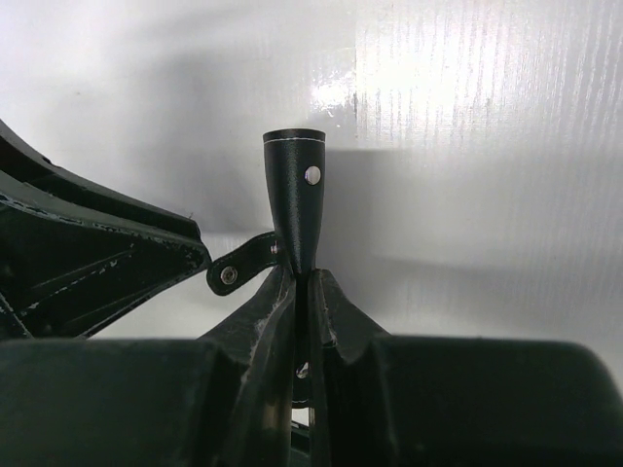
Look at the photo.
- what depth is the surface at (x=28, y=255) at
Give it in cm. Number only.
= 14.6
- Is it the case that the surface at (x=524, y=297) is closer to the camera than the surface at (x=567, y=449)? Reply YES or NO.
= NO
- Estimate depth: the surface at (x=583, y=402). Give it in cm. Number only.
= 3.1
- The surface at (x=459, y=231): more than 31cm from the lens or not? Reply YES or NO.
= NO
- Give the depth of the surface at (x=591, y=124) relative to the camera. Give it in cm. Number only.
= 14.3
- Does the surface at (x=65, y=217) sit beyond the 34cm mark from the camera? Reply YES or NO.
= NO
